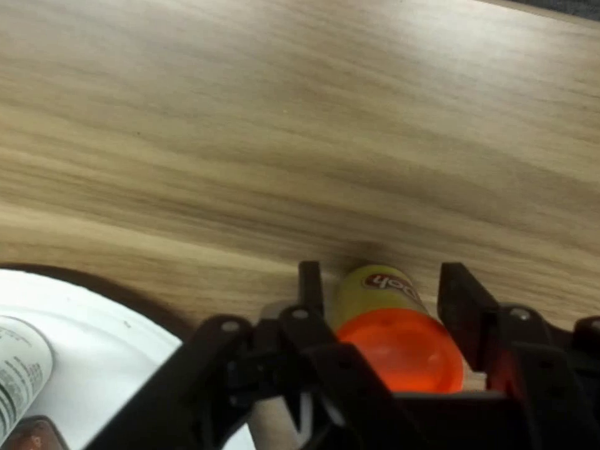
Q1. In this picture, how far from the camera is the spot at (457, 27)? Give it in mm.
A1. 182 mm

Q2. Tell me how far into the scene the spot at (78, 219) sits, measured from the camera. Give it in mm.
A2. 204 mm

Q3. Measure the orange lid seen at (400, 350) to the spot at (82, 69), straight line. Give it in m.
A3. 0.162 m

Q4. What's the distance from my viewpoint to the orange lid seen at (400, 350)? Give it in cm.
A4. 14.8 cm

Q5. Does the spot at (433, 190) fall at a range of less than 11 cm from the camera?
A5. no

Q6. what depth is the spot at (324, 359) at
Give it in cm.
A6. 9.8 cm

